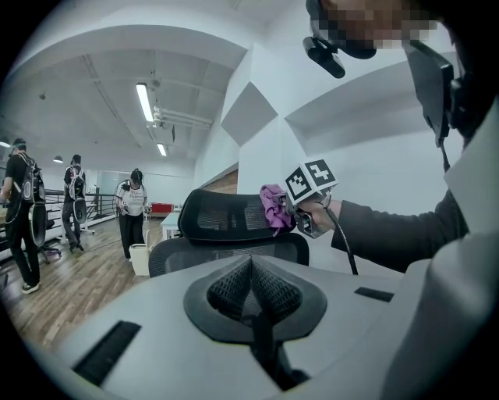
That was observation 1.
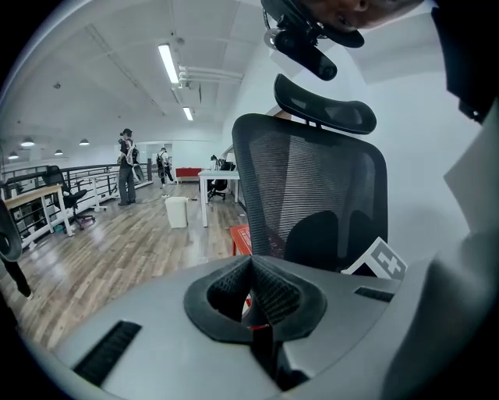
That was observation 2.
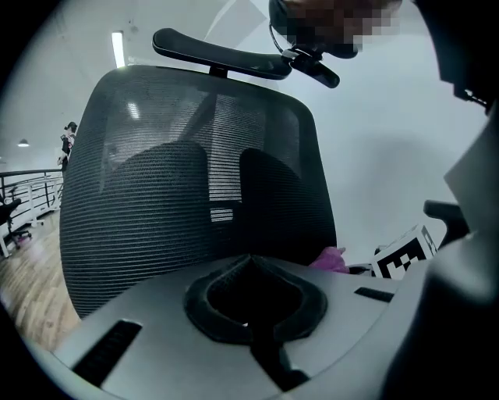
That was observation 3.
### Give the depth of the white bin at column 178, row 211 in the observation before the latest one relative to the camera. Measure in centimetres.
158.4 cm

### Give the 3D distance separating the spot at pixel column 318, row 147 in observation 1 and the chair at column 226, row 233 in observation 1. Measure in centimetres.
56.0 cm

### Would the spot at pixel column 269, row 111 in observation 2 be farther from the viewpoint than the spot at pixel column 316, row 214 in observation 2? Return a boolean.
true

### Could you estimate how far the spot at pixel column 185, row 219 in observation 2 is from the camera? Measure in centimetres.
168.8 cm

